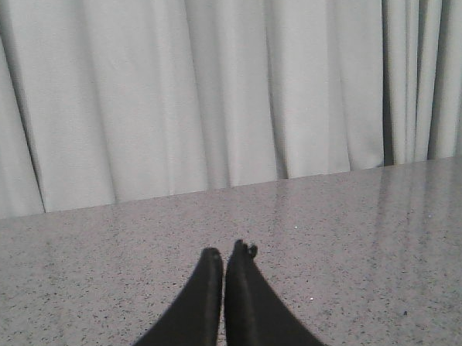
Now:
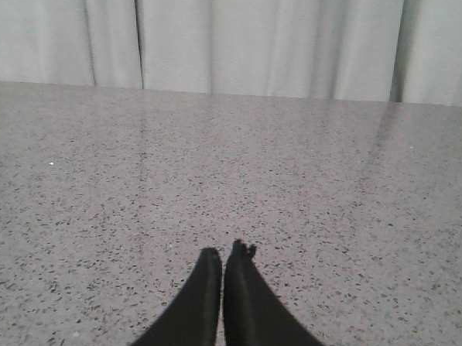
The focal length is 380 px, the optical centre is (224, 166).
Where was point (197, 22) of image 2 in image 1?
[91, 142]
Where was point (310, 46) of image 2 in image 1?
[200, 145]
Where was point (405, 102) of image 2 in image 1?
[291, 177]
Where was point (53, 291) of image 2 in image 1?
out of view
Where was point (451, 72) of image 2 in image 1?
[320, 147]
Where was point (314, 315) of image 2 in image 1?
out of view
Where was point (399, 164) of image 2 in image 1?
[288, 247]
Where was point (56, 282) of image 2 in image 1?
out of view
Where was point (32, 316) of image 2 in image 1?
out of view
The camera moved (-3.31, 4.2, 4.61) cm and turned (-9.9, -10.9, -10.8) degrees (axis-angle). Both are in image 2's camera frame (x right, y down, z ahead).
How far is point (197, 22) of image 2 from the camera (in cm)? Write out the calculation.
In image 1: (91, 142)
Lens distortion: small
Without the rotation = (91, 142) rotated by (9.9, 10.9, 10.8) degrees = (178, 60)
Disparity in y = 60 - 22 = 38 px
Pixels from centre = 60 - 166 = -106 px
Depth = (focal length · move down - pixels from centre · move ahead) / disparity = (380 · 4.2 - (-106) · 4.61) / 38 = (1596 - (-488.66)) / 38 = 2084.66 / 38 = 54.9 cm
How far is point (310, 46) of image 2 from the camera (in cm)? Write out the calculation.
In image 1: (200, 145)
Lens distortion: small
Without the rotation = (200, 145) rotated by (9.9, 10.9, 10.8) degrees = (284, 80)
Disparity in y = 80 - 46 = 34 px
Pixels from centre = 80 - 166 = -86 px
Depth = (focal length · move down - pixels from centre · move ahead) / disparity = (380 · 4.2 - (-86) · 4.61) / 34 = (1596 - (-396.46)) / 34 = 1992.46 / 34 = 58.6 cm
